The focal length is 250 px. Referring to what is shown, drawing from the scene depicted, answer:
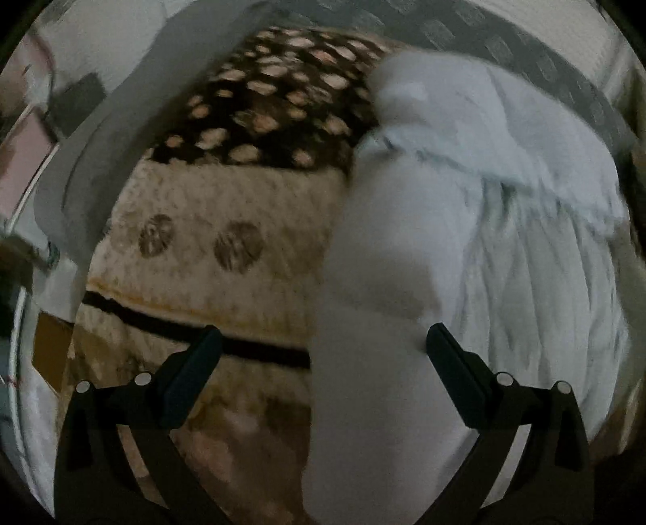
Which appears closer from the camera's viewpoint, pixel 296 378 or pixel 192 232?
pixel 296 378

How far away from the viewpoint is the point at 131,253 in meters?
0.203

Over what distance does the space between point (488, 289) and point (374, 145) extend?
0.550ft

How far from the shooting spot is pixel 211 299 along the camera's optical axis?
19.4cm

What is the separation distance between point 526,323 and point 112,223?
465mm

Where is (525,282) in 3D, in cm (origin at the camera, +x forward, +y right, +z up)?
(19.7, 20.6, -2.3)

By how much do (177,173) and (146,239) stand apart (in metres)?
0.087

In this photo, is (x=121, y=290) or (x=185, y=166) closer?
(x=121, y=290)

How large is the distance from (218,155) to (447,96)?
26.2 centimetres

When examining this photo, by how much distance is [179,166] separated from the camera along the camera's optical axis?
0.245 metres

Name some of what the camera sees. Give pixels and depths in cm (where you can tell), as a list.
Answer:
- patterned bedspread [210, 258]: 21.0 cm
- large pale garment [504, 225]: 21.4 cm
- grey cloth [120, 105]

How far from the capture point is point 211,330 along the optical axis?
9.8 centimetres

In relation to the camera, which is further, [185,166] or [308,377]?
[185,166]

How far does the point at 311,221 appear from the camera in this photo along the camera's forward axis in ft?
0.746

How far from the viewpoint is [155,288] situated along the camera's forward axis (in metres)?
0.192

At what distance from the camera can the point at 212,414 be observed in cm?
15.1

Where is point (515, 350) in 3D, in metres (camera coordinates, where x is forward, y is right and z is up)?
(0.173, 0.179, -0.085)

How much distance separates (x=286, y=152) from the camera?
262 mm
